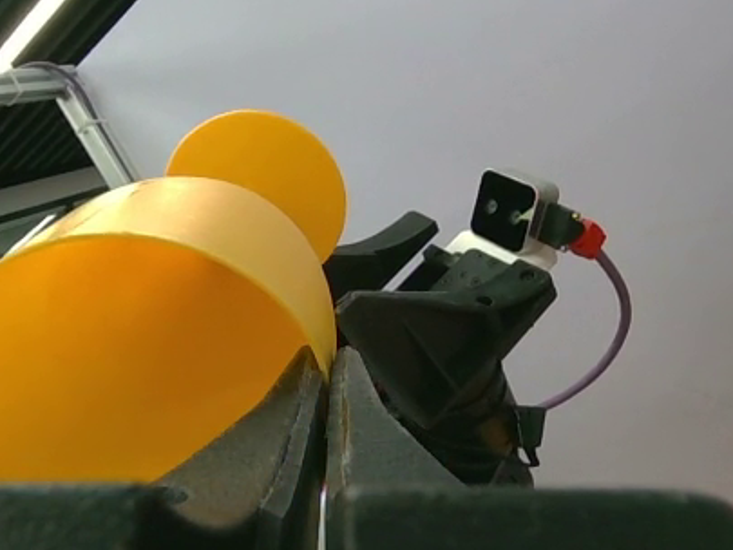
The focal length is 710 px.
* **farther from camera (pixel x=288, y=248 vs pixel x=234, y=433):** pixel x=288, y=248
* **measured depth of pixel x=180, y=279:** 0.175 m
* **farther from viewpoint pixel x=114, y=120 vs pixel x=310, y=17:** pixel x=114, y=120
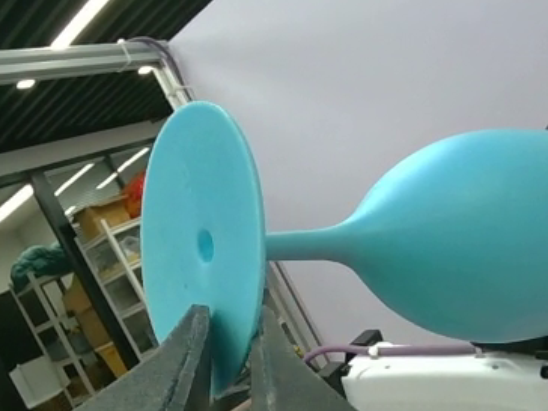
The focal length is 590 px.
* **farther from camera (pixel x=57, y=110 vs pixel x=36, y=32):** pixel x=57, y=110
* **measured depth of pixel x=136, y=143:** 5.029 m
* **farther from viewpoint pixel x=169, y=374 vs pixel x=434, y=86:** pixel x=434, y=86
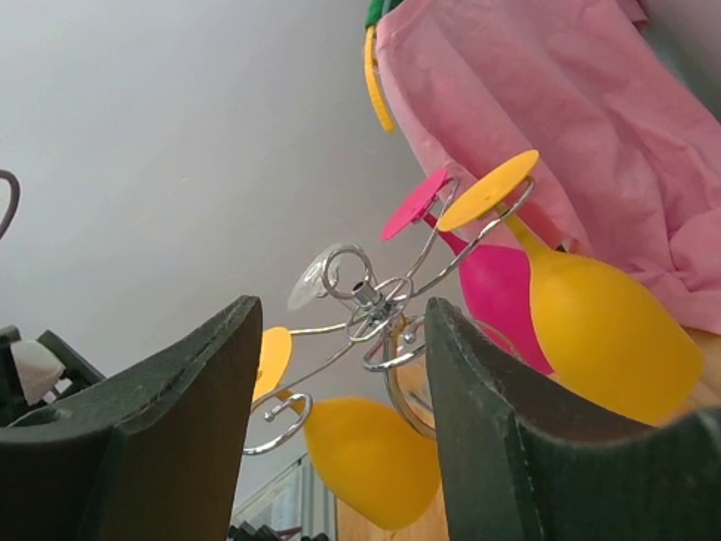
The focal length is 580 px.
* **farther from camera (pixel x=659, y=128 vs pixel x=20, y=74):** pixel x=20, y=74
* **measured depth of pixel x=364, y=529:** 0.757 m
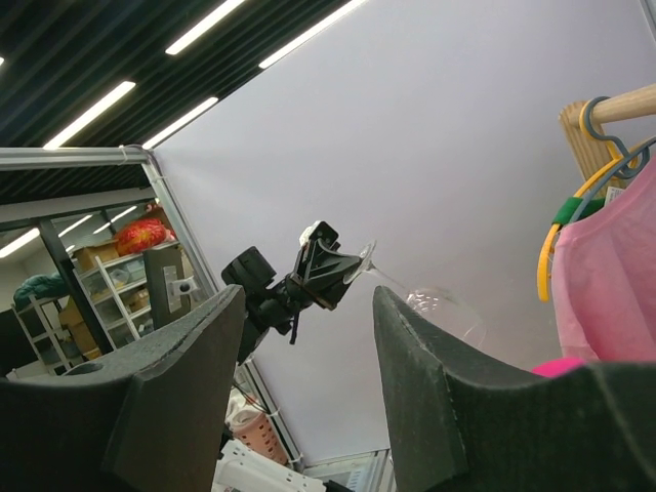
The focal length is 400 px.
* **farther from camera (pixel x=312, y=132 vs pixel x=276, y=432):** pixel x=276, y=432
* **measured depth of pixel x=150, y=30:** 2.340 m
